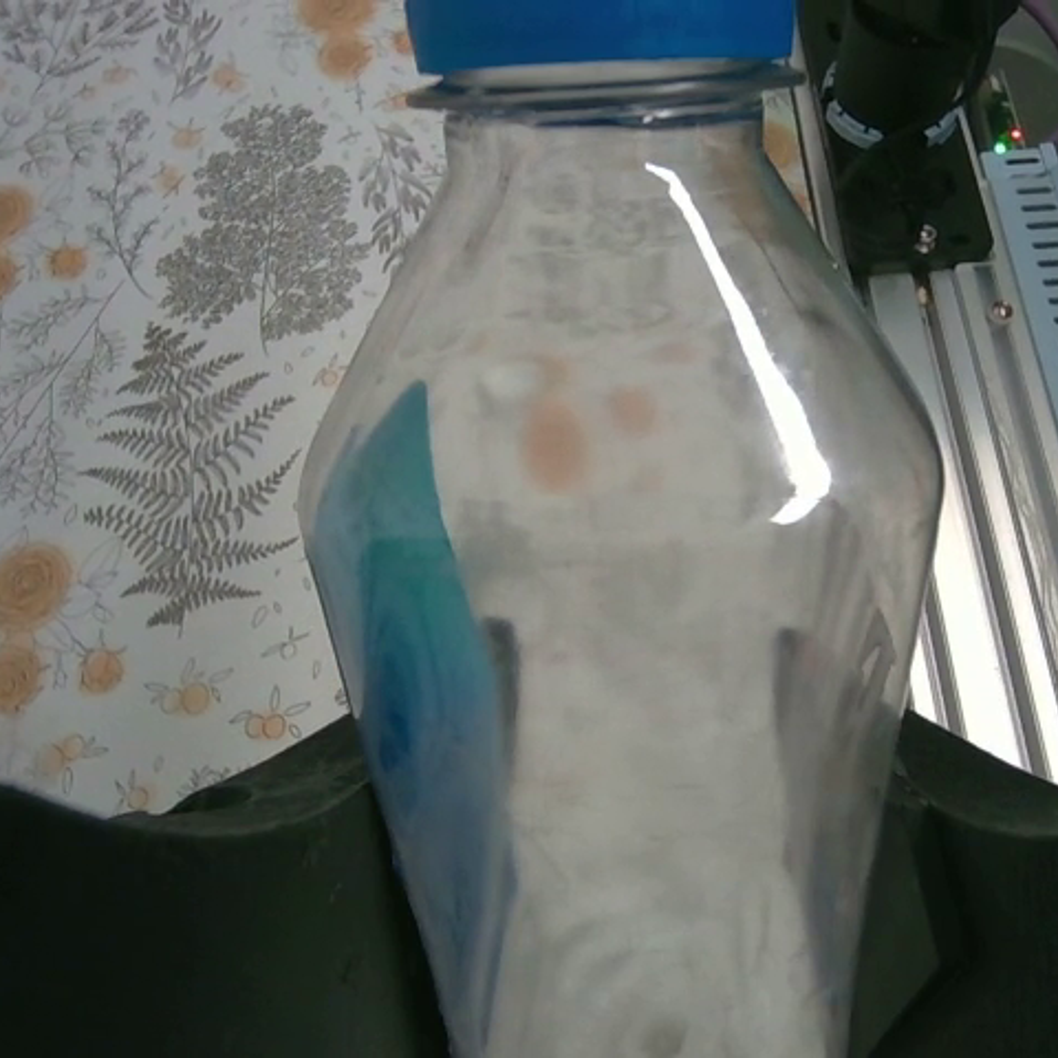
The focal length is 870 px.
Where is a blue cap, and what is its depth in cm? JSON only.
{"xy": [461, 34], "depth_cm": 5.8}
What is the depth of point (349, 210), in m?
0.45
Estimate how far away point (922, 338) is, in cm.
40.9
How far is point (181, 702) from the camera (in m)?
0.36
